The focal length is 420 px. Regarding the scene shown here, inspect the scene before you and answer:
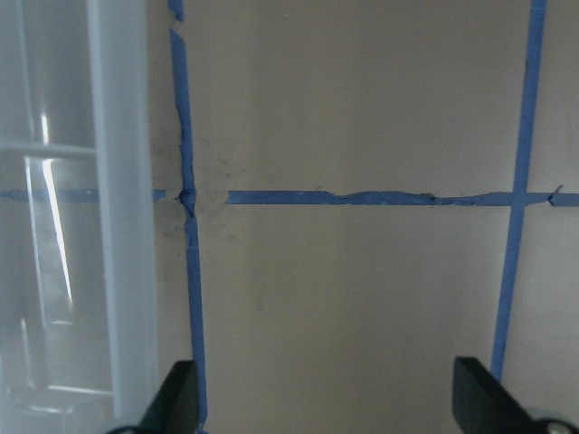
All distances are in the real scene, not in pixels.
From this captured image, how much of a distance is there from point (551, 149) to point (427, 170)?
0.284 ft

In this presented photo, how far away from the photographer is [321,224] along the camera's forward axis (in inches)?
12.18

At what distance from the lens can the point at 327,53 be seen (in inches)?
11.07

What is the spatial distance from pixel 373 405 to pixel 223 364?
12.8 cm

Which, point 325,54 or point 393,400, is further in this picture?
point 393,400

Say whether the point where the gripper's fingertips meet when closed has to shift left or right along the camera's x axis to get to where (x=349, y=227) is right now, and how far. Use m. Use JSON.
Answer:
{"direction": "right", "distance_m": 0.030}

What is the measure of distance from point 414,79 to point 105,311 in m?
0.29

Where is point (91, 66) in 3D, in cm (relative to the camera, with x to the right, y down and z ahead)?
(-14.0, -10.2, 28.7)

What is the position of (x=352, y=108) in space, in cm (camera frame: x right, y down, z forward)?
(4.0, -7.3, 28.9)

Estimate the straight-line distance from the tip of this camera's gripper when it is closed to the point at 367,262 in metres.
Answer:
0.16

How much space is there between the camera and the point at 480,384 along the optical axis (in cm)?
12.4

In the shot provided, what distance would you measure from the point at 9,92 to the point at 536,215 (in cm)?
38.7

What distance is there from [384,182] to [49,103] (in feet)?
0.80

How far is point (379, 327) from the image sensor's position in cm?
32.8

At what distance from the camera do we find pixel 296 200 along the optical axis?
0.31 m

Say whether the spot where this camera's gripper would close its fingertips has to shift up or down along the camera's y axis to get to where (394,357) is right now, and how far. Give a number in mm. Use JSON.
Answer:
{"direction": "down", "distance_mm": 55}

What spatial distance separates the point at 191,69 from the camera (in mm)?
286

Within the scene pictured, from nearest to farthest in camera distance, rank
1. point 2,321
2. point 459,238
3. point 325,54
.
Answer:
1. point 325,54
2. point 459,238
3. point 2,321

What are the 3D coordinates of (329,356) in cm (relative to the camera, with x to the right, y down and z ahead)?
(2.8, 11.4, 33.5)

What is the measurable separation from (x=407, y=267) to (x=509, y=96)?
0.455 ft

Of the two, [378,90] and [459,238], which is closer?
[378,90]

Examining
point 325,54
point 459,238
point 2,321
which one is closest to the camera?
point 325,54

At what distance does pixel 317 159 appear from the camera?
29.8cm

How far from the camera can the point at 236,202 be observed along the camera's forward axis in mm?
307

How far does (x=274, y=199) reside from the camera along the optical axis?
0.31m

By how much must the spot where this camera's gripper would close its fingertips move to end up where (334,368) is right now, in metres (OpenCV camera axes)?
(0.021, 0.065, 0.178)

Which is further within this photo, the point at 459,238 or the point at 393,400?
the point at 393,400
